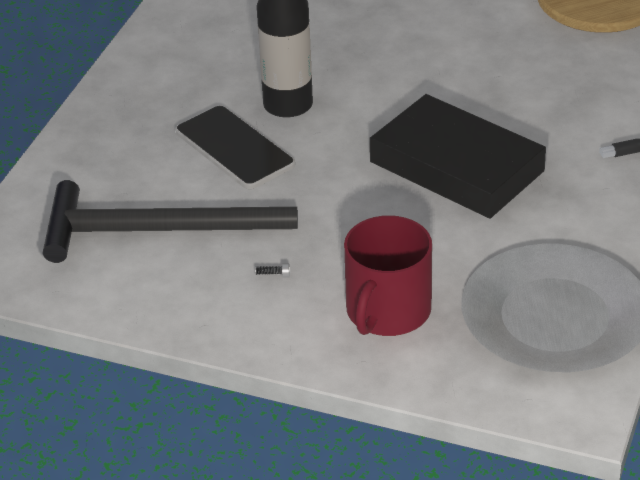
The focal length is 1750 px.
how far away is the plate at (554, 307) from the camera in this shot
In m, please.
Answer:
1.81
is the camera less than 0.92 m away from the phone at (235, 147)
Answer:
No.
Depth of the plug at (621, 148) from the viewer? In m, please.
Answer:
2.00
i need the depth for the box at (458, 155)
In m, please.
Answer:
1.96
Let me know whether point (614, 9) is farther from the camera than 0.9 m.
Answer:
Yes.
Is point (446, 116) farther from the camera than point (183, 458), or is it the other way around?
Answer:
point (183, 458)
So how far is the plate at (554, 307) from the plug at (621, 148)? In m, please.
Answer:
0.27
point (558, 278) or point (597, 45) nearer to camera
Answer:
point (558, 278)
